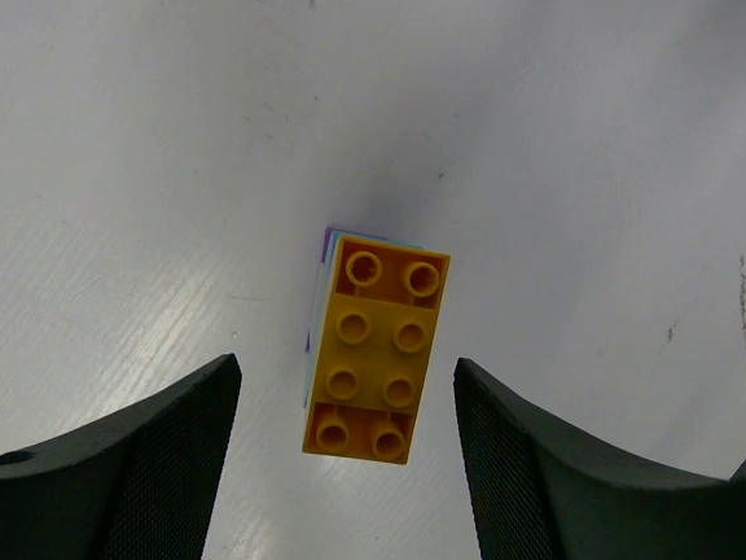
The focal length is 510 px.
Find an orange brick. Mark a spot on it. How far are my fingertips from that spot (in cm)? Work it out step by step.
Where the fingertips would meet: pixel (344, 365), depth ~ 14.9 cm
Orange brick: pixel (373, 348), depth ~ 13.9 cm
Ahead = object depth - fingertip depth = 13.9 - 14.9 = -1.0 cm
Right of the fingertips ~ 0.8 cm
Down from the fingertips ~ -0.6 cm
Total distance = sqrt(ahead**2 + right**2 + down**2) = sqrt((-1.0)**2 + 0.8**2 + (-0.6)**2) = 1.4 cm
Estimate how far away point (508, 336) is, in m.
0.26
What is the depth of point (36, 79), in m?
0.22
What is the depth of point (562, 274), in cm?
26.0
